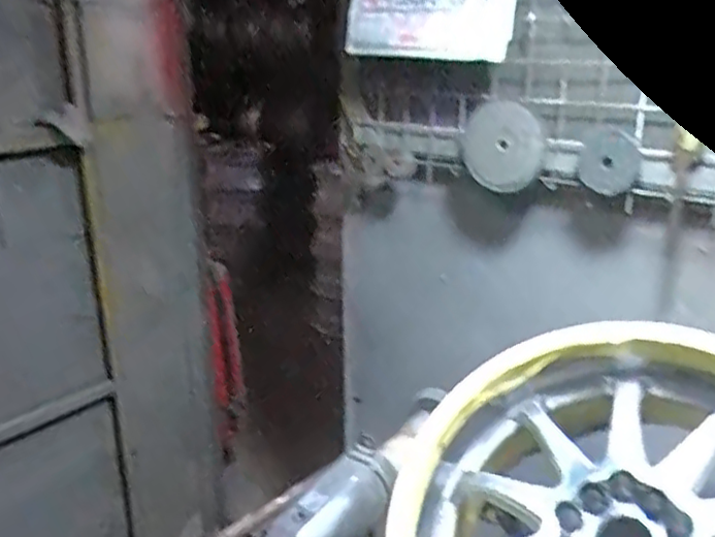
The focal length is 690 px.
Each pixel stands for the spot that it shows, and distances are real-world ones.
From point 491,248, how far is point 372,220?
0.711ft

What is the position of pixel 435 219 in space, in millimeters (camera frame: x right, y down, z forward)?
(131, -82, 1146)

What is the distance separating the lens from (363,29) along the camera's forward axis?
42.16 inches

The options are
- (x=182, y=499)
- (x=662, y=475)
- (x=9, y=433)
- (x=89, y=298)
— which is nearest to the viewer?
(x=662, y=475)

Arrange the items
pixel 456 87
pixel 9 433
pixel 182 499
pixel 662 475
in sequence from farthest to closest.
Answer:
1. pixel 182 499
2. pixel 9 433
3. pixel 456 87
4. pixel 662 475

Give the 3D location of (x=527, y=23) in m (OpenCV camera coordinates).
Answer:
(0.234, -0.337, 0.942)

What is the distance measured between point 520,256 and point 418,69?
345 mm

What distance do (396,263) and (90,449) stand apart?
2.973 feet

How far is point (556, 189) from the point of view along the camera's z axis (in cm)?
102.3

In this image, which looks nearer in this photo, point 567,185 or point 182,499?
point 567,185

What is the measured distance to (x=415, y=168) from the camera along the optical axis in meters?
1.113

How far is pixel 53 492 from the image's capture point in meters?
1.583

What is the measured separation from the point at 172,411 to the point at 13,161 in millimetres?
712

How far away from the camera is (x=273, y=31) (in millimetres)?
2509

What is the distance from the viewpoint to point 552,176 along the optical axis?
97.8 centimetres

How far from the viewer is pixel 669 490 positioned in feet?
2.295

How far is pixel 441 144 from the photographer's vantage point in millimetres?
1124

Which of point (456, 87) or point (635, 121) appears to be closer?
point (635, 121)

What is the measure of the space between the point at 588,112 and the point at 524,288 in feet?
1.108

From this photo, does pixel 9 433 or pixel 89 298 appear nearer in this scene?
pixel 9 433

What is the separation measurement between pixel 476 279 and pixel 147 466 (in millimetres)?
1047

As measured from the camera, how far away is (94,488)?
165.3 cm

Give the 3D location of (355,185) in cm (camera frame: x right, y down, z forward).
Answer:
(-0.4, -14.7, 121.6)
